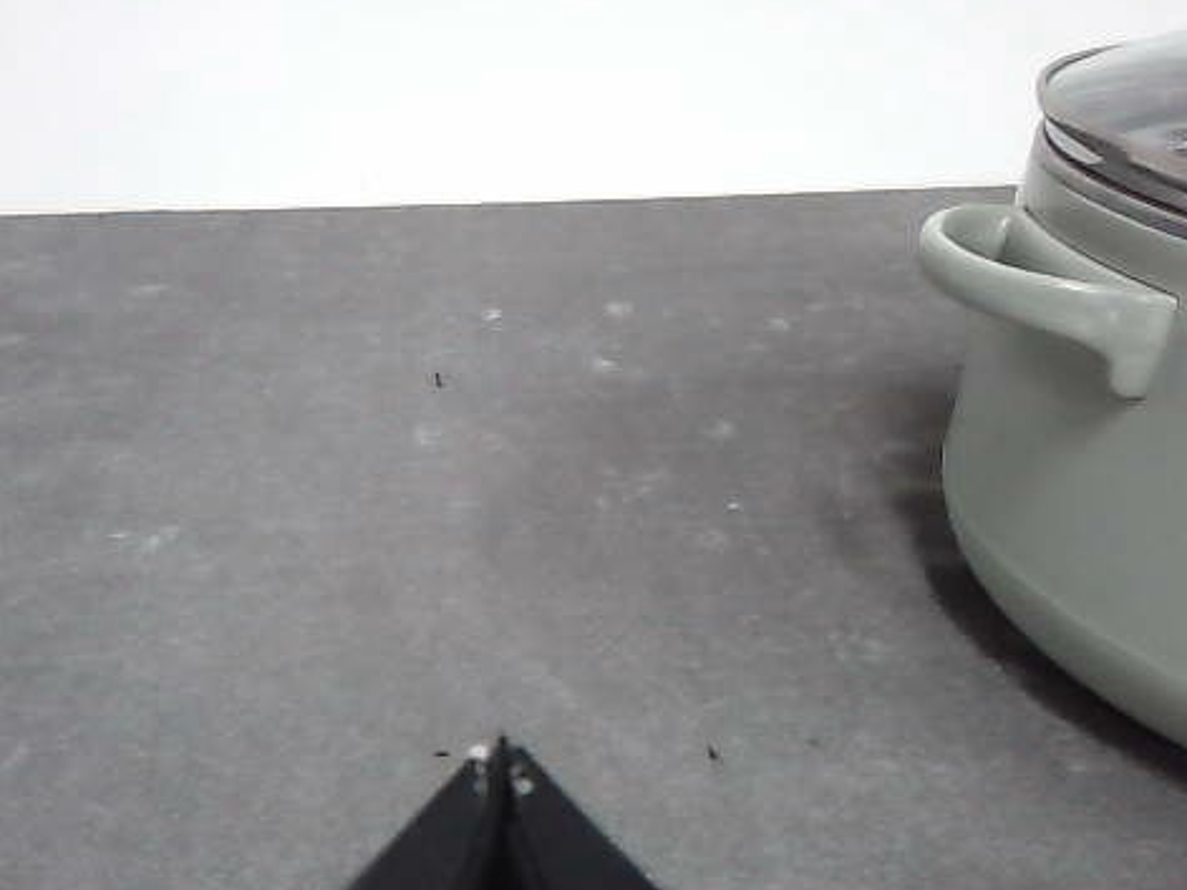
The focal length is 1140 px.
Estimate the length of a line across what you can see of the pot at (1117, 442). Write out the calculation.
Actual span ≈ 18.4 cm
Edge pixels: (1103, 51), (1103, 694)
Span in the image = 694 - 51 = 643 px
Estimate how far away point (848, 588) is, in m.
0.37
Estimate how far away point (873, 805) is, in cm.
28.9
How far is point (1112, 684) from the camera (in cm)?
29.3
